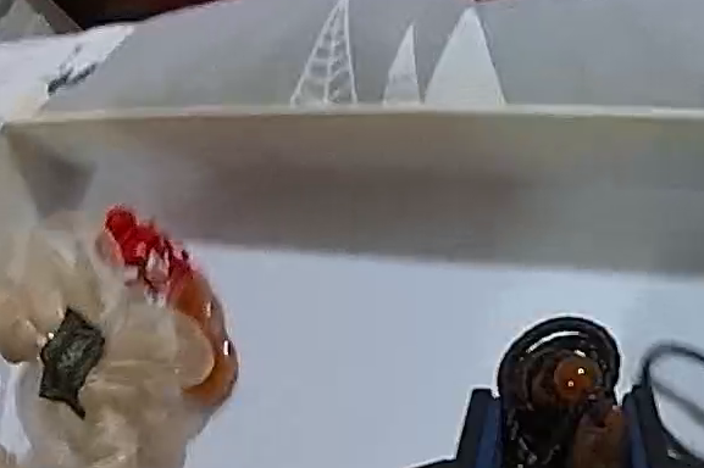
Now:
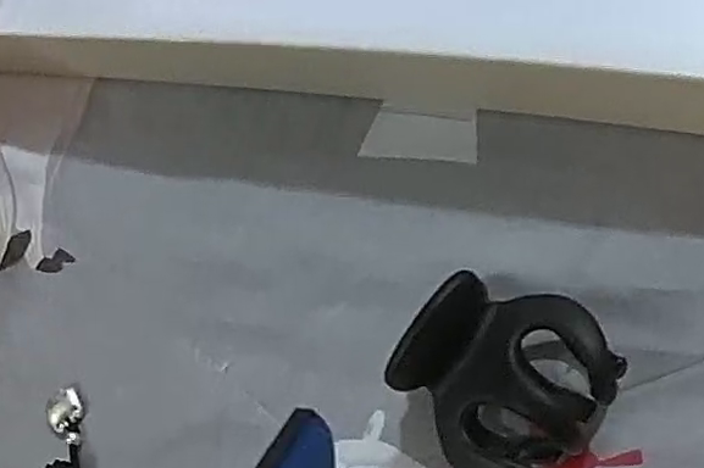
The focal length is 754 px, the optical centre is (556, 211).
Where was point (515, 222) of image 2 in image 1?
out of view
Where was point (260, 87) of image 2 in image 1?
out of view
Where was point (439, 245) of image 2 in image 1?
out of view
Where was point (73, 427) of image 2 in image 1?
out of view
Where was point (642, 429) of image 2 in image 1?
out of view
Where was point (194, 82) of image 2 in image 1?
out of view
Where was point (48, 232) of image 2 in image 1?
out of view
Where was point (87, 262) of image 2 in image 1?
out of view
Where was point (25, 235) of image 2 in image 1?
out of view
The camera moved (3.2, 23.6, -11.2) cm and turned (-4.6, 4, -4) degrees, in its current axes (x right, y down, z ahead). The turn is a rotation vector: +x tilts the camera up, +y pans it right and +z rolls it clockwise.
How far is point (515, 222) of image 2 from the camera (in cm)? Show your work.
Same point in image 1: out of view, so can't triangulate
Depth by eye ≈ 20.7 cm
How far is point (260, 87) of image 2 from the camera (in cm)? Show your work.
Same point in image 1: out of view, so can't triangulate
Depth by eye ≈ 22.3 cm
